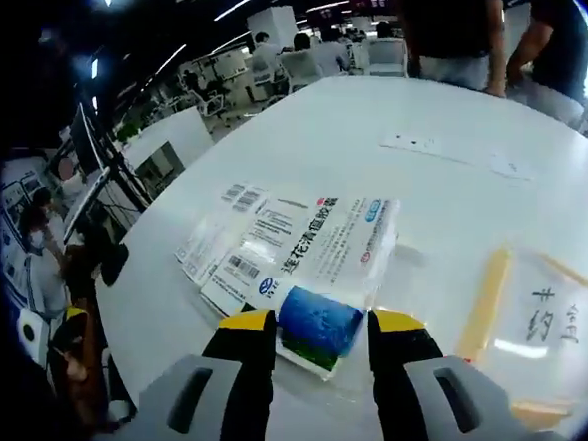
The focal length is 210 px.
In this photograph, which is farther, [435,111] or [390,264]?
[435,111]

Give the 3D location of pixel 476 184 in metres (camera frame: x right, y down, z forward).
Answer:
(0.265, -0.052, 0.220)

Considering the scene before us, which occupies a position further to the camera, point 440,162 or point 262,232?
point 440,162

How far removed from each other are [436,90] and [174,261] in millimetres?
859

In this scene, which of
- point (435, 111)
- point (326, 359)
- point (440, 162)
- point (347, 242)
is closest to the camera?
point (326, 359)

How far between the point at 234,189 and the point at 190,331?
180mm

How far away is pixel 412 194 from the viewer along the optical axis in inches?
9.67

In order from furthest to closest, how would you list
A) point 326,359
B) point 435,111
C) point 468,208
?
point 435,111, point 468,208, point 326,359

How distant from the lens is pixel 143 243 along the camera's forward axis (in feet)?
1.146

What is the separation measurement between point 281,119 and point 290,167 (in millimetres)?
265

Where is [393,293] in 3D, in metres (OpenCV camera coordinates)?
(0.093, 0.071, 0.176)

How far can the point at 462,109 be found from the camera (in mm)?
375

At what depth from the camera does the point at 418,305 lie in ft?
0.524

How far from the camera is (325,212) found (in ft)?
0.597

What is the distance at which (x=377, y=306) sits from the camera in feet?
0.569

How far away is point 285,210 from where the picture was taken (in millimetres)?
198

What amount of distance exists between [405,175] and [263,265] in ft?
0.776

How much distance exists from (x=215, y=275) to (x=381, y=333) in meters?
0.147

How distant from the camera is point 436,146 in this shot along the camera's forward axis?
29.8 centimetres

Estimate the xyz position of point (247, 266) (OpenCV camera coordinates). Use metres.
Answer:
(-0.039, 0.038, 0.170)

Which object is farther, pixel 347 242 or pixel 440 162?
pixel 440 162

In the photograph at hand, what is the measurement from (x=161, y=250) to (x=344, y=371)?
332 millimetres

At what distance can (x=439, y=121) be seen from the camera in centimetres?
35.2
